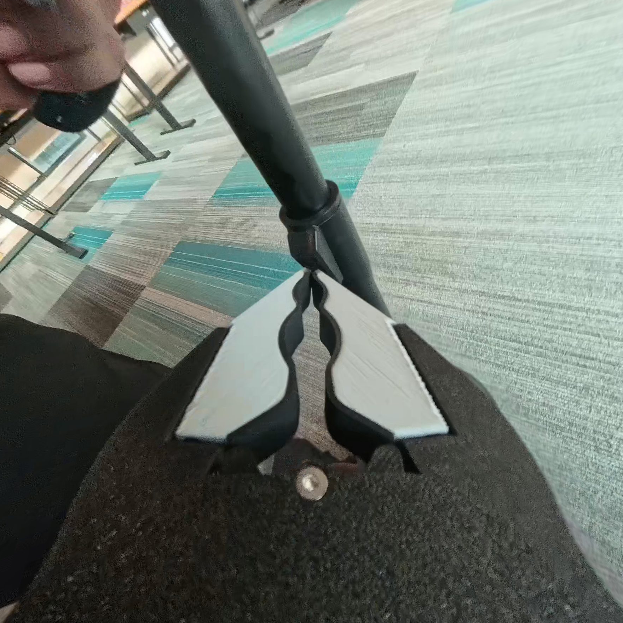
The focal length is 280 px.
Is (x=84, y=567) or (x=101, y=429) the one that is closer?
(x=84, y=567)

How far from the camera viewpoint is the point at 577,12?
983 millimetres

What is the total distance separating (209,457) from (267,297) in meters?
0.062

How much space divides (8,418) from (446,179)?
107.0 cm

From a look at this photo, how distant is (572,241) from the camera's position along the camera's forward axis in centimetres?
64.3

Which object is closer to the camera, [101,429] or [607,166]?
[101,429]

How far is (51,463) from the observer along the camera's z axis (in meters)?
0.240

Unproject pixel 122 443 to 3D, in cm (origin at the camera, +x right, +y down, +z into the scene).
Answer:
(-4.1, 2.8, 6.3)

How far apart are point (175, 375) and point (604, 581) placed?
0.678 metres

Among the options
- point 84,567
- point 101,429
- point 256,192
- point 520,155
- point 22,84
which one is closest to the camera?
point 84,567

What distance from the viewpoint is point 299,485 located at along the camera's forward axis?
53 mm

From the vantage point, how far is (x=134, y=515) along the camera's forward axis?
0.051m

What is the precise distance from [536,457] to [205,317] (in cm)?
103.2

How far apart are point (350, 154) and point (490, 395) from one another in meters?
1.069

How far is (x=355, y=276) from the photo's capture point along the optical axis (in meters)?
0.176

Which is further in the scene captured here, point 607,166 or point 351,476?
point 607,166

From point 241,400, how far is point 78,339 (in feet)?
1.157

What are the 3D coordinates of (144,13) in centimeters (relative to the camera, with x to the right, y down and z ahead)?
(-122.0, -217.8, 199.5)

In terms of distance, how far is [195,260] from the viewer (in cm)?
133.5

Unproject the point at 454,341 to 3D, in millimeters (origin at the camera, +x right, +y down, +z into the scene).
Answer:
(330, 68, 661)

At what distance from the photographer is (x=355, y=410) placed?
0.228ft

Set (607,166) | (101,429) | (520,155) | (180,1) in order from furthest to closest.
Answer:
(520,155)
(607,166)
(101,429)
(180,1)

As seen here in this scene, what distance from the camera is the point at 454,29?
1303 millimetres
